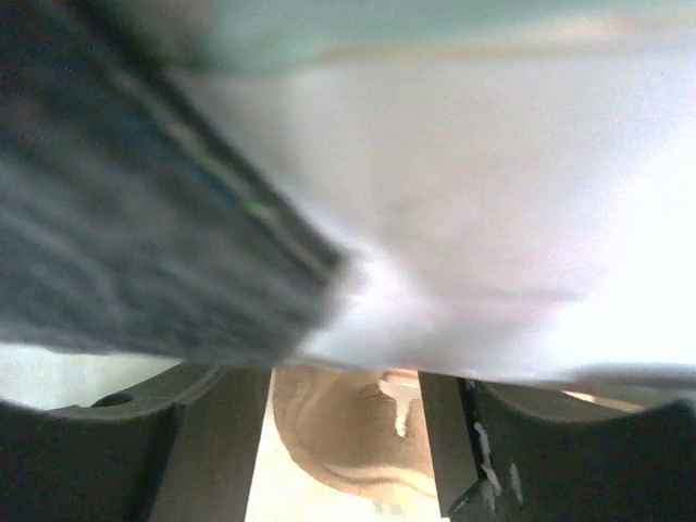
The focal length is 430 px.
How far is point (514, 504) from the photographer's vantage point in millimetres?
67

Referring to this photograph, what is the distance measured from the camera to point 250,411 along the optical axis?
116 mm

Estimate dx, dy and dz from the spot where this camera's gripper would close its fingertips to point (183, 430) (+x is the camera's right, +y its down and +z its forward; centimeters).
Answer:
(-2.6, 0.8, -8.0)

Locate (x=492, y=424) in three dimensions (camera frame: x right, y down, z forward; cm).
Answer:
(2.4, 2.7, 7.2)

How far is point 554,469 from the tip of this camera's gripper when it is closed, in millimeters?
100

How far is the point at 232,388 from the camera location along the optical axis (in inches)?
3.88

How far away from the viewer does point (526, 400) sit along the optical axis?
0.238 ft

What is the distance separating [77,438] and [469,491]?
2.83 inches

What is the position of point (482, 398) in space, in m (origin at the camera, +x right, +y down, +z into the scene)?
(0.025, 0.025, 0.079)

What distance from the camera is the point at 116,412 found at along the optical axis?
0.063 m

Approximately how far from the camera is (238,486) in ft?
0.342

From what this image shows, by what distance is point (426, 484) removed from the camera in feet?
0.465

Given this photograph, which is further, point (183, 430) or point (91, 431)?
point (183, 430)

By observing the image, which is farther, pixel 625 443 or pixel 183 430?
pixel 183 430

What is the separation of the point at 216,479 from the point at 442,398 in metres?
0.057

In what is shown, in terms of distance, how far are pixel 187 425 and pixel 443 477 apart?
2.73 inches

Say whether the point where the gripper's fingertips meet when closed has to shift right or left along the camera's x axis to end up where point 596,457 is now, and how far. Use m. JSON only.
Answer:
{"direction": "right", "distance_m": 0.029}

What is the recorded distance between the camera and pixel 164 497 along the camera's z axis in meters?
0.066

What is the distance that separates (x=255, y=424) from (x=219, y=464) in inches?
1.27

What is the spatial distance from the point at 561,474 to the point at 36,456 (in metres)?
0.060

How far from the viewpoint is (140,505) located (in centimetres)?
6.1

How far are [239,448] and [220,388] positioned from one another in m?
0.025

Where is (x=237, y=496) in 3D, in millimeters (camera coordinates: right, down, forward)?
(-27, 56, 103)
